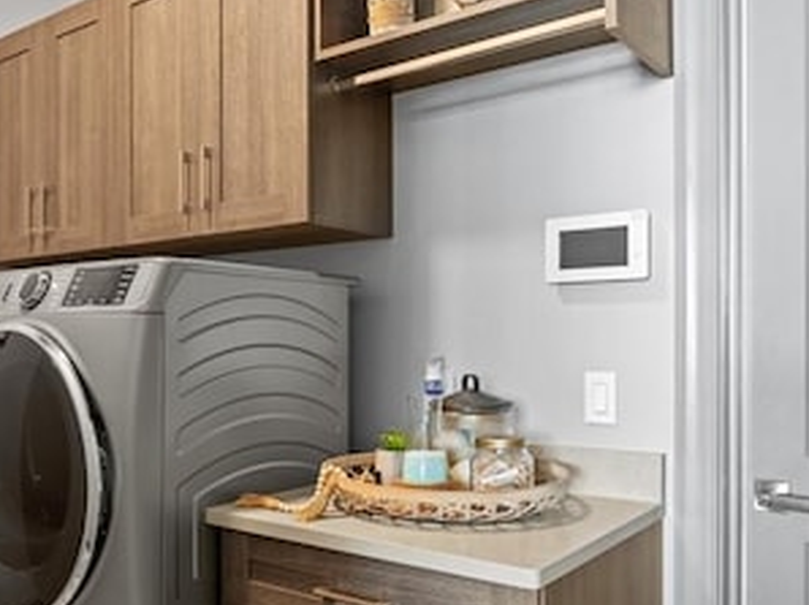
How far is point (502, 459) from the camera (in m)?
1.61
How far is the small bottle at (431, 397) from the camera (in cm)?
182.1
